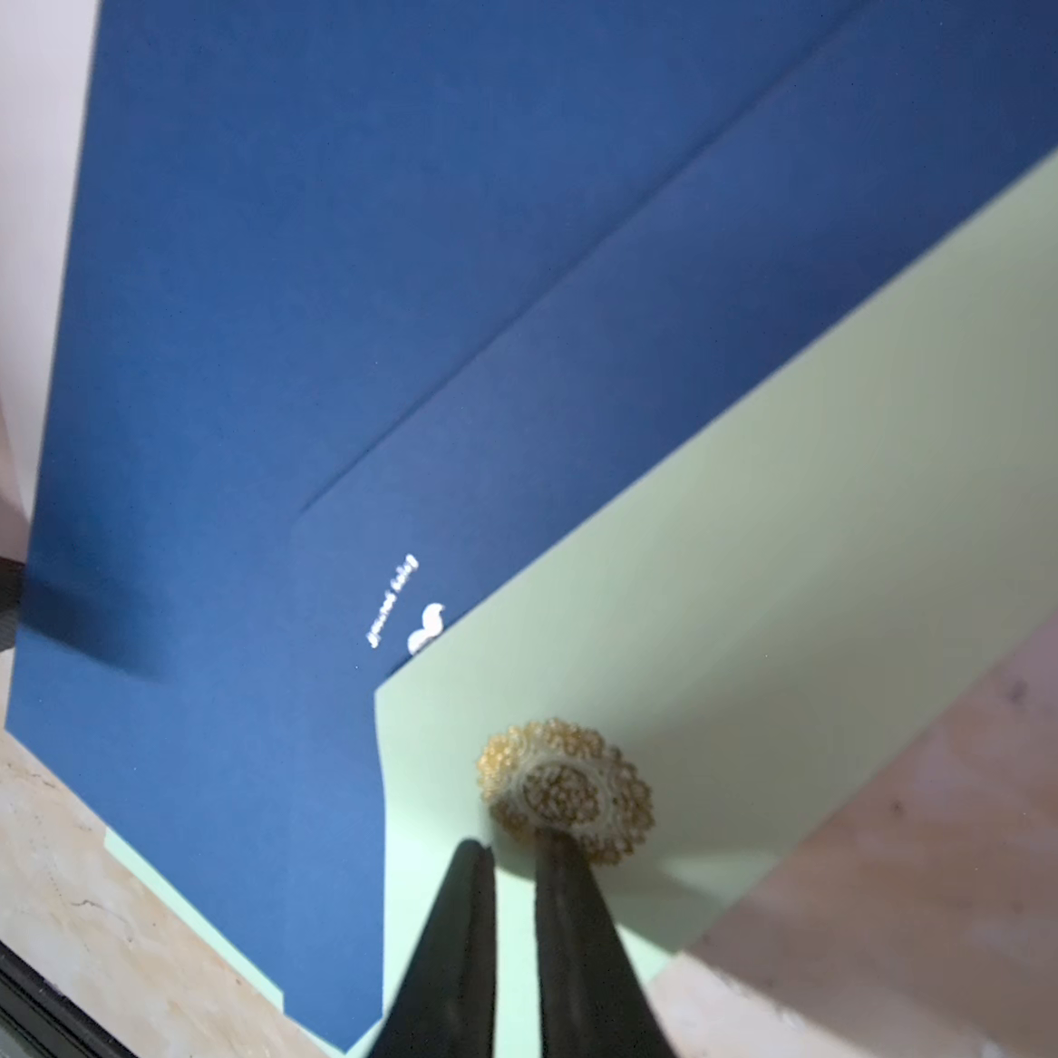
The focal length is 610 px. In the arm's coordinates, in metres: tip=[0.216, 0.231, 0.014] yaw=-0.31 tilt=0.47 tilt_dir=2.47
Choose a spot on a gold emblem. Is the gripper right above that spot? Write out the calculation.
Gold emblem: at (565, 791)
Where the gripper would land: (521, 867)
Error right in the picture ≈ 0.007 m
Error up in the picture ≈ 0.014 m
Picture right, in the arm's axes = (cos(yaw), sin(yaw)) = (cos(-0.31), sin(-0.31)) = (0.952, -0.305)
Picture up, in the arm's axes = (-sin(yaw), cos(yaw)) = (0.305, 0.952)
Move = error right × picture right + error up × picture up = 0.007 × (0.952, -0.305) + 0.014 × (0.305, 0.952) = (0.011, 0.011) m
Goal = tip + move = (0.216, 0.231) + (0.011, 0.011) = (0.227, 0.242) m
Length of the move = √(0.011² + 0.011²) = 0.016 m
Lined up (within 0.02 m)? 0.016 < 0.02, so yes
